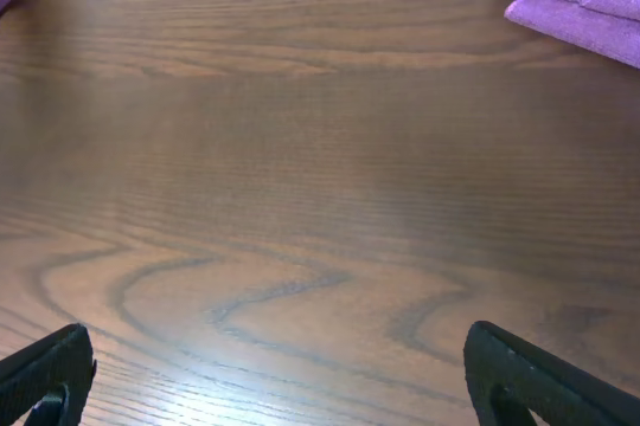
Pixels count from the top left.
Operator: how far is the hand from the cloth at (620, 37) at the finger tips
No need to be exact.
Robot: 333 millimetres
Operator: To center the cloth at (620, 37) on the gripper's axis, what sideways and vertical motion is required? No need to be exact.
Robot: 239 millimetres right; 71 millimetres up
